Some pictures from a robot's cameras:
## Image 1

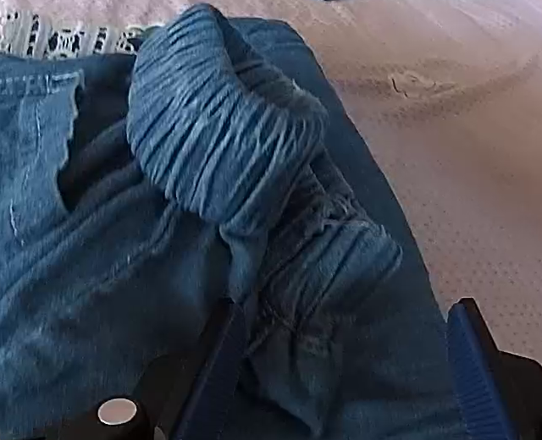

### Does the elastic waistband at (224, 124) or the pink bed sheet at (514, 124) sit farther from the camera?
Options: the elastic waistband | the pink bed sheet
the pink bed sheet

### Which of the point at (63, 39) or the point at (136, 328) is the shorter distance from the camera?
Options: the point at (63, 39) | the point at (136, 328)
the point at (136, 328)

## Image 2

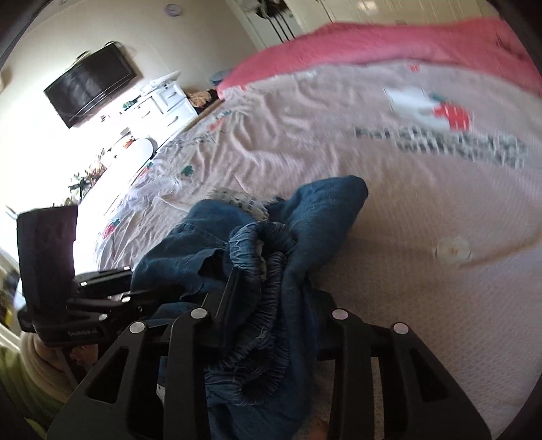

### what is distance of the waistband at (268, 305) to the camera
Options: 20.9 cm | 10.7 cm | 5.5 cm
10.7 cm

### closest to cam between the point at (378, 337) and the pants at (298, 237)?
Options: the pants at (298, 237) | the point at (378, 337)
the point at (378, 337)

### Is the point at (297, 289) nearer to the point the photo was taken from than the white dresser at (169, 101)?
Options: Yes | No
Yes

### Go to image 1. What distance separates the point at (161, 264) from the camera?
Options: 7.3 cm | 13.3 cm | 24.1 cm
13.3 cm

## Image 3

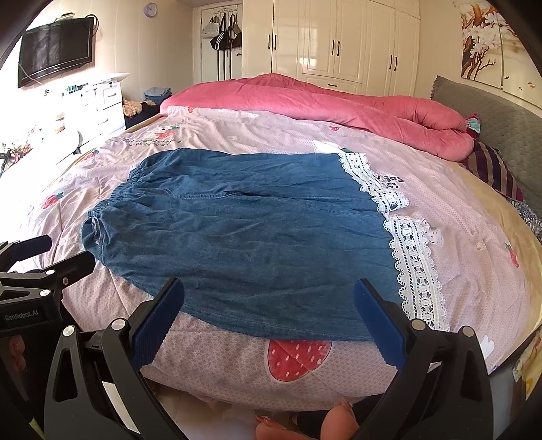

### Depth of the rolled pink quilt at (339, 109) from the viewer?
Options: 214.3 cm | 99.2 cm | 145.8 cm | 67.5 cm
67.5 cm

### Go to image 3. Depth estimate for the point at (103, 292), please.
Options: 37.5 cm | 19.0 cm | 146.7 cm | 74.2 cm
19.0 cm

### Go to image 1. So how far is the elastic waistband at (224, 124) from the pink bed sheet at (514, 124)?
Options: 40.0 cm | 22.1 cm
22.1 cm

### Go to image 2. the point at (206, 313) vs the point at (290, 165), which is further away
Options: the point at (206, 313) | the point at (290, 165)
the point at (290, 165)

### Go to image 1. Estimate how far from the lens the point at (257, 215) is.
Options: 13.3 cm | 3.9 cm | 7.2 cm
13.3 cm

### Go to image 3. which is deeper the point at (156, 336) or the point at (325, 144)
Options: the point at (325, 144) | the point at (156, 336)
the point at (325, 144)

